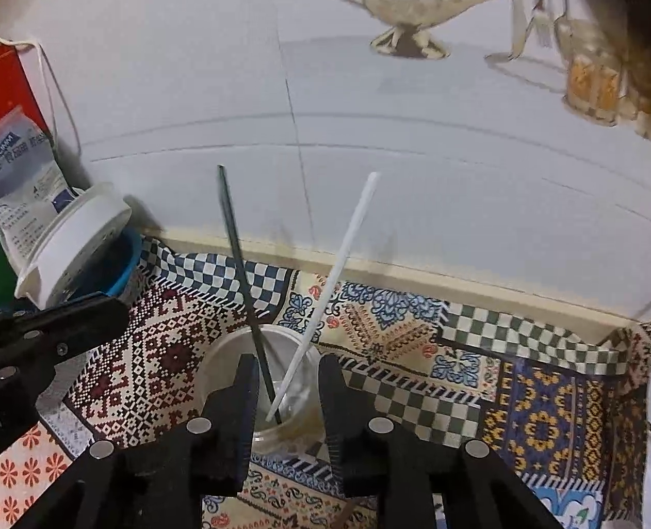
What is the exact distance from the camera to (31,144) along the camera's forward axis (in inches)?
10.02

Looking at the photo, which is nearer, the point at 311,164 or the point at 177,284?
the point at 311,164

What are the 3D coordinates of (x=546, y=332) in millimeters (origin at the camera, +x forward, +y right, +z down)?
(280, 244, 67)

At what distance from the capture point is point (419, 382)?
0.907ft

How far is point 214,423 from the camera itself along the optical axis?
0.247 feet

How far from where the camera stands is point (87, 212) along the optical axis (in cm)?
26.6

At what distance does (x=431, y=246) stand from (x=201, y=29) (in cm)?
28.6

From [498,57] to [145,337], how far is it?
441 mm

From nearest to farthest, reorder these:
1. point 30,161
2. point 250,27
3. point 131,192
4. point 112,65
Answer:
point 250,27
point 112,65
point 30,161
point 131,192

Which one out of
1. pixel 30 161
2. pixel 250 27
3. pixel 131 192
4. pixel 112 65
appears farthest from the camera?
pixel 131 192

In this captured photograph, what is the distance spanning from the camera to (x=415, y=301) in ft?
1.052

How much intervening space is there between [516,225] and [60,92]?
0.554m

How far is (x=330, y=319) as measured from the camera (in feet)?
1.093

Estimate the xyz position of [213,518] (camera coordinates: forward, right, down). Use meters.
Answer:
(0.191, -0.087, 0.212)

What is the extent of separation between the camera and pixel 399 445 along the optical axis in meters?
0.068

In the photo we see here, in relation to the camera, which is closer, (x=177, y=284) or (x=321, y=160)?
(x=321, y=160)

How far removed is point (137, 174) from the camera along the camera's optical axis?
348 millimetres

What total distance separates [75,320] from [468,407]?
29.9 centimetres

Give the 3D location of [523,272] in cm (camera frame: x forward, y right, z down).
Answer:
(27.4, 19.9, 0.4)

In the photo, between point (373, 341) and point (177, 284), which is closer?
point (373, 341)

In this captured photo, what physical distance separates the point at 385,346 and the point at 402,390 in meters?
0.050

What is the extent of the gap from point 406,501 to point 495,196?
0.809 ft

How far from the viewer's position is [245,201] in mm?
331
